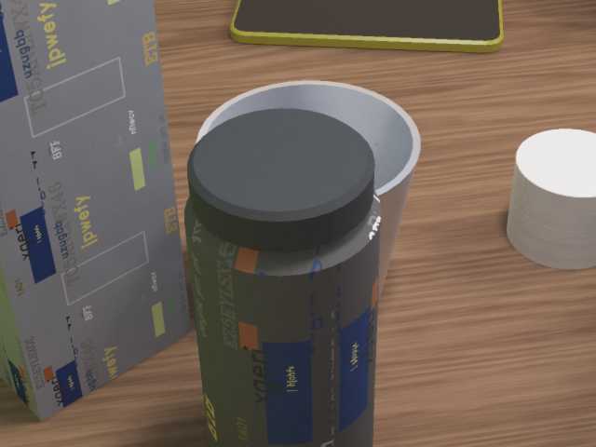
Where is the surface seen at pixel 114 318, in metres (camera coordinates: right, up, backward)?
(-0.070, -0.036, -0.423)

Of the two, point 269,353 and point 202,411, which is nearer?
point 269,353

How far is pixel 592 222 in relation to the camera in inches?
18.43

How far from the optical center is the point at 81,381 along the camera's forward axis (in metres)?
0.428

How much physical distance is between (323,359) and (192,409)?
0.104 meters

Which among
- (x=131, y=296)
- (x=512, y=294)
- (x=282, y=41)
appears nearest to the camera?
(x=131, y=296)

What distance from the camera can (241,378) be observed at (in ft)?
1.139

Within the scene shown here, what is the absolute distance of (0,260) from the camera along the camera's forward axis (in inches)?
14.62

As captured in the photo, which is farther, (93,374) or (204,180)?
(93,374)

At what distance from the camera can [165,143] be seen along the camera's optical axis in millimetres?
397

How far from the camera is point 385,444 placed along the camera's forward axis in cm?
41.2

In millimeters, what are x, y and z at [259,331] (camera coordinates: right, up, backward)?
(-12, -32, -330)

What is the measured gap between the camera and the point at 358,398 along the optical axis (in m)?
0.365

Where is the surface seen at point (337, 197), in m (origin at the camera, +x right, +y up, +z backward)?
(0.011, 0.007, -0.310)

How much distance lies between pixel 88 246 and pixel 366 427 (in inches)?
4.63

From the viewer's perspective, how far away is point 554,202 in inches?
18.29

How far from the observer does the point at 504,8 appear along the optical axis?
667 millimetres

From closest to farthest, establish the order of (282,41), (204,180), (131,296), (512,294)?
(204,180) → (131,296) → (512,294) → (282,41)

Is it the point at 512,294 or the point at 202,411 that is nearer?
the point at 202,411

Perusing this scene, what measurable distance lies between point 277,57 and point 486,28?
0.121 metres

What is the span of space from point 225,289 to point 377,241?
48 mm

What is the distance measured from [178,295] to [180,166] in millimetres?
122

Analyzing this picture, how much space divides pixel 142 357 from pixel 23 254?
8.7cm
